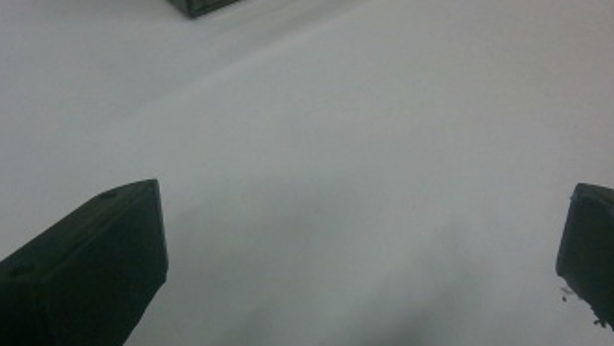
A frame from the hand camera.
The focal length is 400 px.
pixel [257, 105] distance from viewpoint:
18.0 cm
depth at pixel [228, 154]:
16.3 cm
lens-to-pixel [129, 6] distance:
21.2 cm
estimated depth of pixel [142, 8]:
21.2 cm
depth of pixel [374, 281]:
13.7 cm
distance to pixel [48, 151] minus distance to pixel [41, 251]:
9.3 cm
